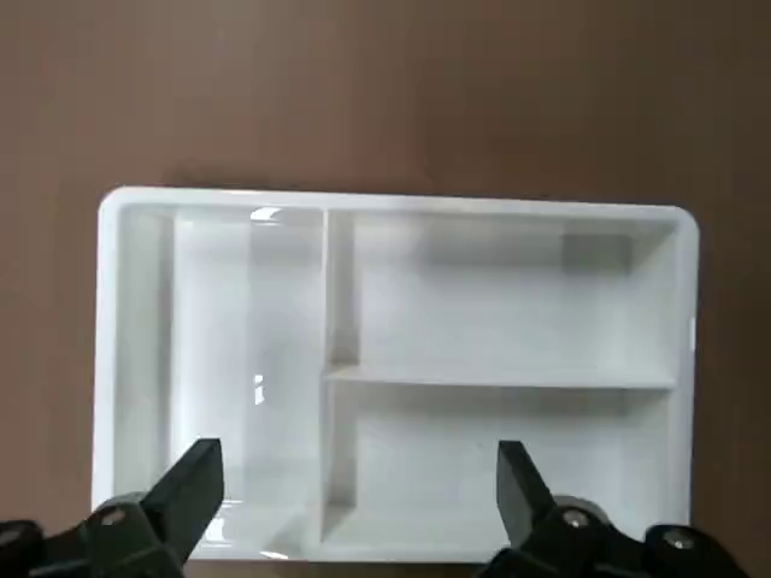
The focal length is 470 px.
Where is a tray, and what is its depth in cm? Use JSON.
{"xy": [506, 385], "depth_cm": 21.0}
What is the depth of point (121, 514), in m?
0.097
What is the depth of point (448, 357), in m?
0.215
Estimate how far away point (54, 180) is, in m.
0.211
